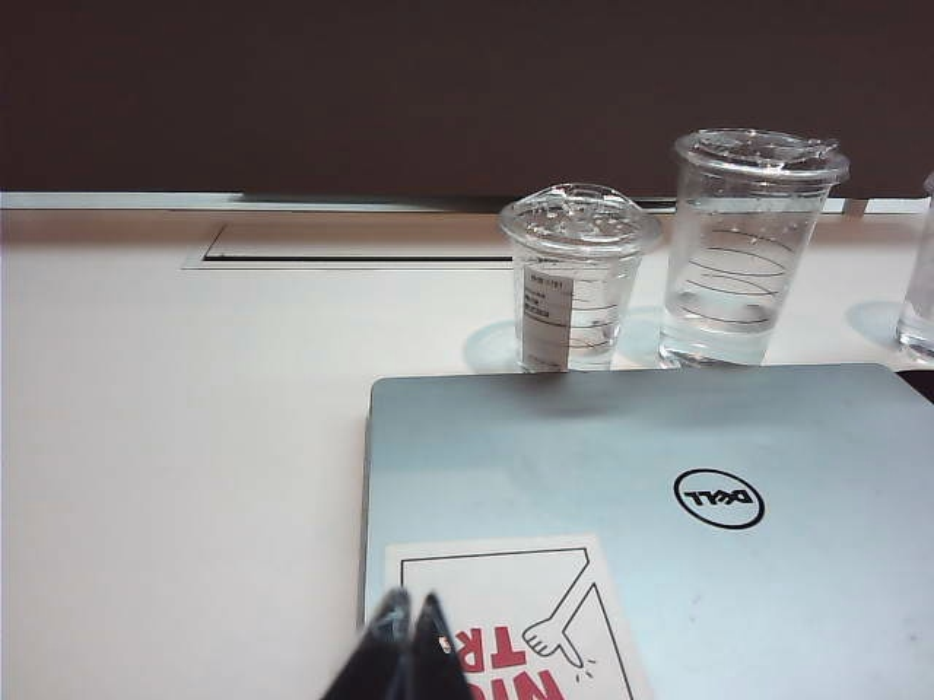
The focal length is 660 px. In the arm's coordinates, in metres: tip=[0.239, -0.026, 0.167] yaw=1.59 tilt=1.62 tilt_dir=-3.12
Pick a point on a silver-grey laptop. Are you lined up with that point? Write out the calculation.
Silver-grey laptop: at (756, 502)
Where the gripper would land if lowered straight down: below the picture
Offset right in the picture ≈ 0.139 m
Offset up in the picture ≈ 0.181 m
Picture right, in the arm's axes = (cos(yaw), sin(yaw)) = (cos(1.59), sin(1.59)) = (-0.019, 1.000)
Picture up, in the arm's axes = (-sin(yaw), cos(yaw)) = (-1.000, -0.019)
Move = offset right · picture right + offset up · picture up = 0.139 · (-0.019, 1.000) + 0.181 · (-1.000, -0.019) = (-0.184, 0.136) m
Target = tip + move = (0.239, -0.026) + (-0.184, 0.136) = (0.055, 0.110) m
Length of the move = √((-0.184)² + 0.136²) = 0.229 m
Lined up (within 0.02 m)? 0.229 ≥ 0.02, so no
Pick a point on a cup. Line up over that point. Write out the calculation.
Cup: at (753, 188)
Where the gripper would land if lowered straight down: below the picture
Offset right in the picture ≈ 0.155 m
Offset up in the picture ≈ 0.297 m
Picture right, in the arm's axes = (cos(yaw), sin(yaw)) = (cos(1.59), sin(1.59)) = (-0.019, 1.000)
Picture up, in the arm's axes = (-sin(yaw), cos(yaw)) = (-1.000, -0.019)
Move = offset right · picture right + offset up · picture up = 0.155 · (-0.019, 1.000) + 0.297 · (-1.000, -0.019) = (-0.300, 0.149) m
Target = tip + move = (0.239, -0.026) + (-0.300, 0.149) = (-0.061, 0.123) m
Length of the move = √((-0.300)² + 0.149²) = 0.335 m
Lined up already (within 0.02 m)? 0.335 ≥ 0.02, so no
